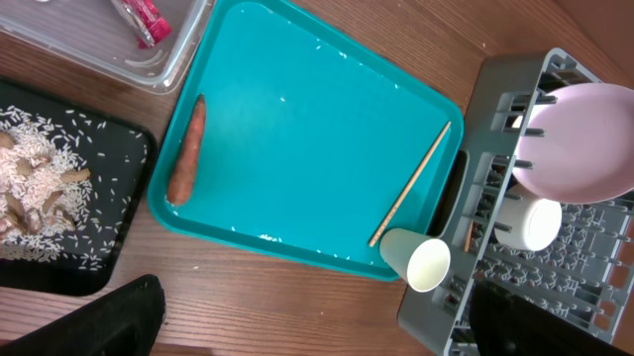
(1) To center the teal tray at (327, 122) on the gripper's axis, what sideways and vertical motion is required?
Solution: 12 millimetres to the right, then 51 millimetres down
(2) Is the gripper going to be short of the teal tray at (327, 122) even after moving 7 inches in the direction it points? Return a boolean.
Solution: true
